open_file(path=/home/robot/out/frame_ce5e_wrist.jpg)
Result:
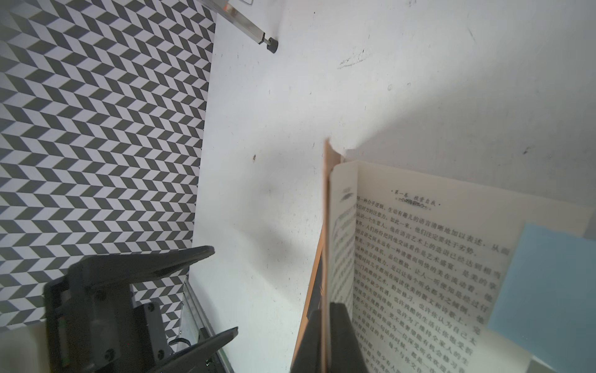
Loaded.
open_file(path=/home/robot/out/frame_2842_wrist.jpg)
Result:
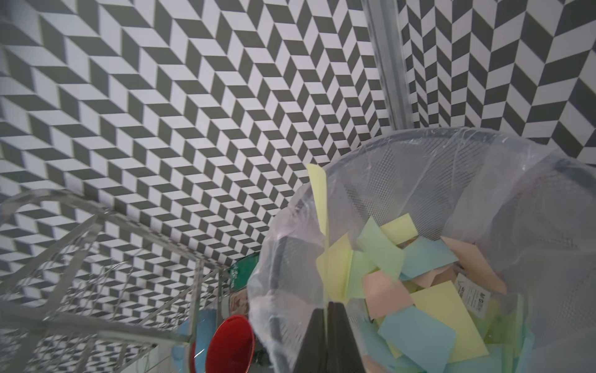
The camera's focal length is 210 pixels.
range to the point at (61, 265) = 339 mm
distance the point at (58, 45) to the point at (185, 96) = 121 mm
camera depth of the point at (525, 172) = 161 mm
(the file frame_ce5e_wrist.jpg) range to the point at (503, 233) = 104 mm
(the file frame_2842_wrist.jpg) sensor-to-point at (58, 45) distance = 226 mm
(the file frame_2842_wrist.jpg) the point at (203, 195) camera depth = 397 mm
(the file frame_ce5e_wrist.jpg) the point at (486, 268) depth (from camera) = 108 mm
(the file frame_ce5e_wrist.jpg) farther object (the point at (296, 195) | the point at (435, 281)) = the point at (296, 195)
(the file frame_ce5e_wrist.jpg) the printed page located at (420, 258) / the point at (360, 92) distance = 126 mm
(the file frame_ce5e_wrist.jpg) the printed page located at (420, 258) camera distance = 132 mm
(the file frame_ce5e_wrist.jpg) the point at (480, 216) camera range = 111 mm
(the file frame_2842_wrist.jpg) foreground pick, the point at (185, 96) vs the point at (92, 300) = the point at (185, 96)
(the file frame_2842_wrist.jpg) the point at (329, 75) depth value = 336 mm
